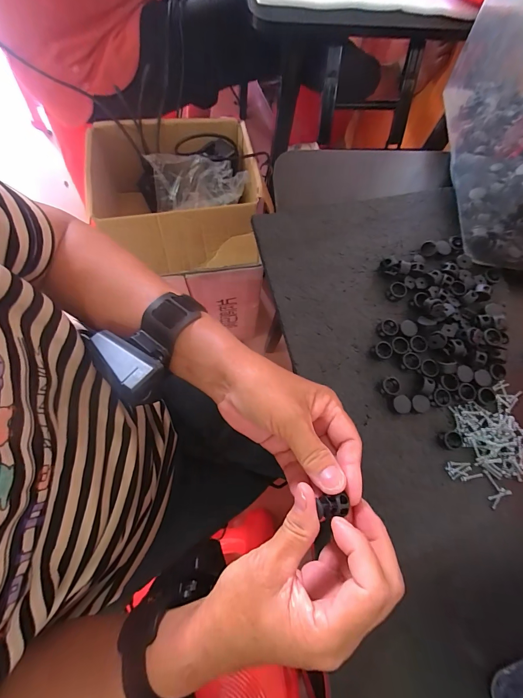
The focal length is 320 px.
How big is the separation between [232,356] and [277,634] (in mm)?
167

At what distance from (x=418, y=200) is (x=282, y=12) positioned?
346 millimetres

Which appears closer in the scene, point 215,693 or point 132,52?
point 215,693

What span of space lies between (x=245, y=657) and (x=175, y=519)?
24.1 centimetres

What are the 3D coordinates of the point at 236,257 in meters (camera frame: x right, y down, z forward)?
(-0.044, -0.165, 0.579)

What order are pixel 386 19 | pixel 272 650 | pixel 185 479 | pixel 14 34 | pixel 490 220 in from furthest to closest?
pixel 14 34
pixel 386 19
pixel 185 479
pixel 490 220
pixel 272 650

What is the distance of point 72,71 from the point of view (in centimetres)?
60.3

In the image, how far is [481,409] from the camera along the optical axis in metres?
0.30

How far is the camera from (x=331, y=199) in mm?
349

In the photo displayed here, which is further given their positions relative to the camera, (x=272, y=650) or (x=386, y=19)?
(x=386, y=19)

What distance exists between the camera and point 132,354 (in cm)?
24.3

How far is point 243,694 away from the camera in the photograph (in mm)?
452

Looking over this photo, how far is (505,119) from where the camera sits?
37.4 centimetres

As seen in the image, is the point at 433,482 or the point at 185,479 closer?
the point at 433,482

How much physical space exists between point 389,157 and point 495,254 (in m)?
0.17

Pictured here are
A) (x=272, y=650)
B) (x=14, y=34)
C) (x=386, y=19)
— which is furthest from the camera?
(x=14, y=34)

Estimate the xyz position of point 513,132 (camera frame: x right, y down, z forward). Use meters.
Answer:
(0.284, -0.244, 0.363)

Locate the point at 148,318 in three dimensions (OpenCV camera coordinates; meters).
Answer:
(-0.090, -0.024, 0.257)

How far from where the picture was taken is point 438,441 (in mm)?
291

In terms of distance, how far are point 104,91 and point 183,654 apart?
33.16 inches

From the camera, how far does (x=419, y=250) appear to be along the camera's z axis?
34.2 centimetres

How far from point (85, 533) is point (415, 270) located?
15.10 inches

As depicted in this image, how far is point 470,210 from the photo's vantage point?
0.34 meters
